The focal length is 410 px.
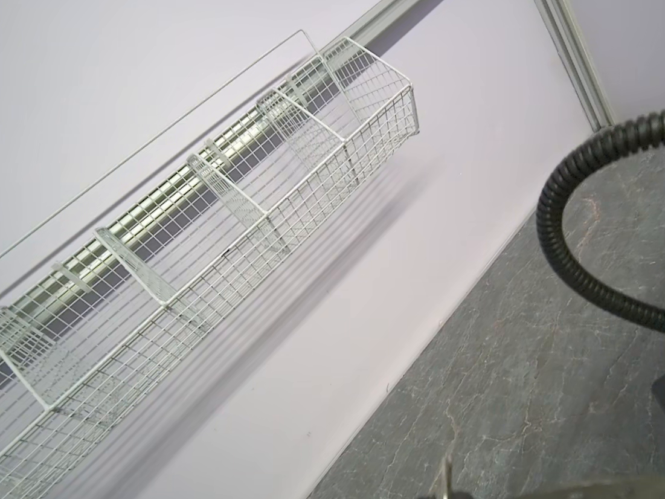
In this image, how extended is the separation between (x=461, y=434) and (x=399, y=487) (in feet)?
0.305

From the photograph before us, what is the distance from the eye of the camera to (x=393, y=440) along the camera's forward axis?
51.9 cm

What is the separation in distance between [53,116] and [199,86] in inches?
5.55

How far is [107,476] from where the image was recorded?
54.5cm

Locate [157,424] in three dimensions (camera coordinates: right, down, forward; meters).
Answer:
(-0.210, 0.207, 0.560)

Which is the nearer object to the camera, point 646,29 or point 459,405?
point 459,405

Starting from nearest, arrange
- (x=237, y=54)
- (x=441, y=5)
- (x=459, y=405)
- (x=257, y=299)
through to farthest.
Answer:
(x=459, y=405) → (x=237, y=54) → (x=257, y=299) → (x=441, y=5)

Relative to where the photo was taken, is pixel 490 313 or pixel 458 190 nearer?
pixel 490 313

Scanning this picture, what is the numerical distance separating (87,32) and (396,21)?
38.6 cm

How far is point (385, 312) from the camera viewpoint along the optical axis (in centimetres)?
64.5

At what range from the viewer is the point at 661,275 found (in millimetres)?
377

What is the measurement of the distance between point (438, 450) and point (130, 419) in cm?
37.4

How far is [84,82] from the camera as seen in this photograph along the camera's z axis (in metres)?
0.513

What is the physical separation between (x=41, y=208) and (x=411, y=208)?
44.3 cm

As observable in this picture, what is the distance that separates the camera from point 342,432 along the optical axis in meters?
0.610

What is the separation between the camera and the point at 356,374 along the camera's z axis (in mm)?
629

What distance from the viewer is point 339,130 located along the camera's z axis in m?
0.609

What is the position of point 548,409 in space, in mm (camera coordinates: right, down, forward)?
(220, 154, 370)

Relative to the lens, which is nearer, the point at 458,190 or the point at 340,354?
the point at 340,354

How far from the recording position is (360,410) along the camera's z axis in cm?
61.9

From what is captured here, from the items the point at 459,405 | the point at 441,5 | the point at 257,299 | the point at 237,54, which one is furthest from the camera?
the point at 441,5

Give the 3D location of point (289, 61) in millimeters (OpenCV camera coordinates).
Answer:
(-46, -221, 571)

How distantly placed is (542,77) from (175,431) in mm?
816
